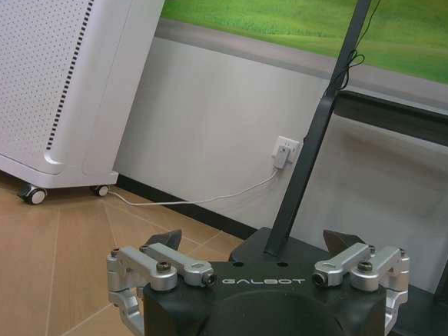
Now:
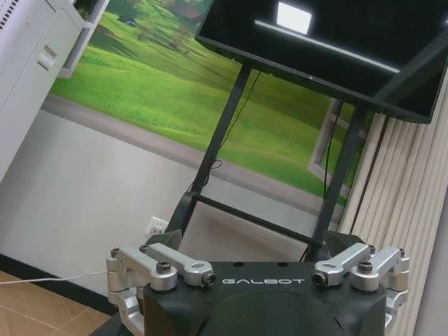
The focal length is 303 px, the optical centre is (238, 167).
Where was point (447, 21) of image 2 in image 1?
out of view
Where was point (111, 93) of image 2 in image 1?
[221, 6]
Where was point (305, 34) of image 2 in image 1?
out of view
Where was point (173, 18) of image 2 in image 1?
out of view
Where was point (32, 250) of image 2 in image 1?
[164, 177]
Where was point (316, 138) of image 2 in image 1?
out of view
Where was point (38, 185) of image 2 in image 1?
[162, 113]
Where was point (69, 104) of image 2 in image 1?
[181, 26]
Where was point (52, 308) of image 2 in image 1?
[191, 228]
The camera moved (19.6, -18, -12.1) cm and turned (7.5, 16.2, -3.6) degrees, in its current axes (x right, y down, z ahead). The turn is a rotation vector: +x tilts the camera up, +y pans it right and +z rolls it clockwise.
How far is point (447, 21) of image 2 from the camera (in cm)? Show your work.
In image 1: out of view, so can't triangulate
Depth by eye: about 120.4 cm
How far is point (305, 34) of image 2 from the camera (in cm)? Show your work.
In image 1: out of view, so can't triangulate
Depth by eye: about 119.2 cm
